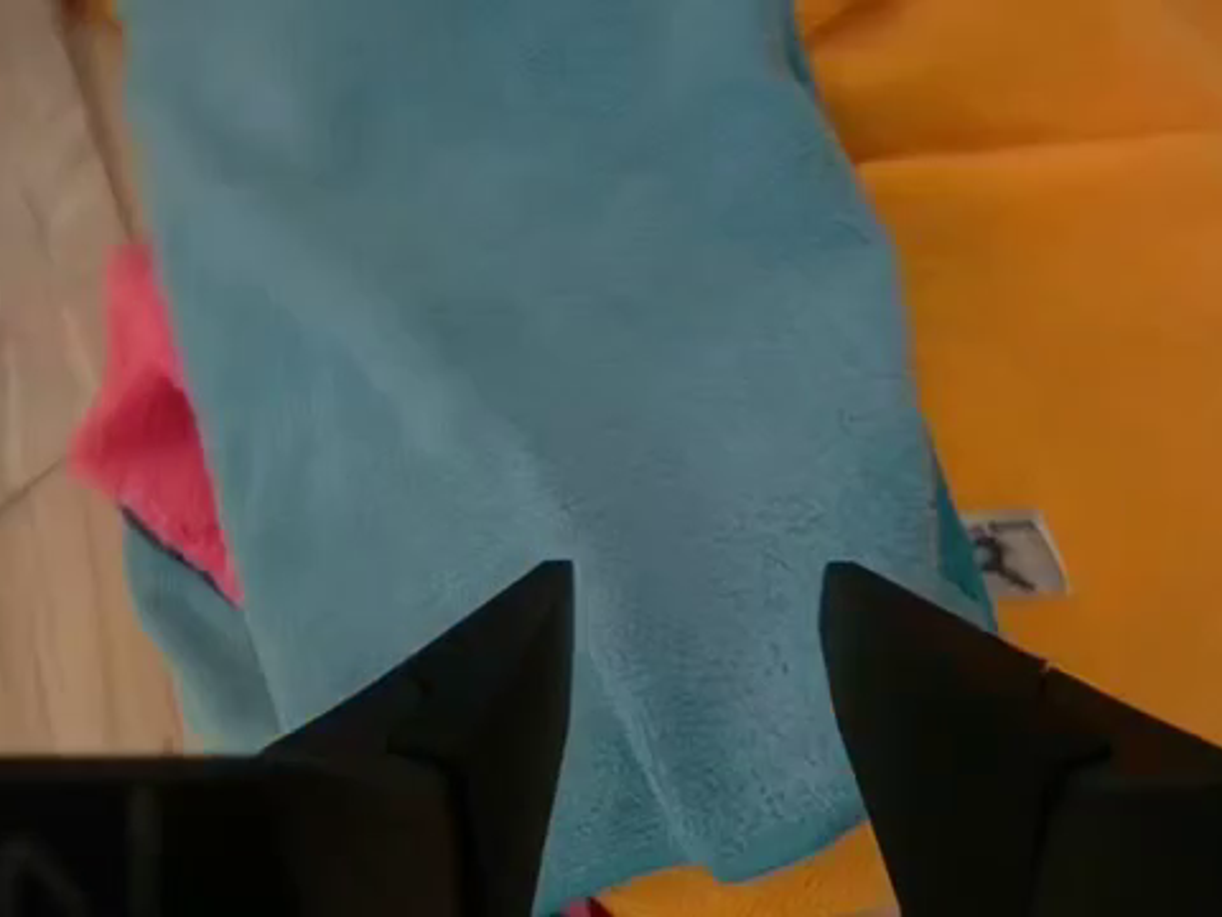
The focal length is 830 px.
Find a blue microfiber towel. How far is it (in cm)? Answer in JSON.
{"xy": [525, 250], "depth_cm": 18.2}
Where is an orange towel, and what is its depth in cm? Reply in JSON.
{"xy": [1154, 166], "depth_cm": 18.0}
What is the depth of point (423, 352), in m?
0.178
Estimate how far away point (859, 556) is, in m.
0.162
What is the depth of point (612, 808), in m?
0.170
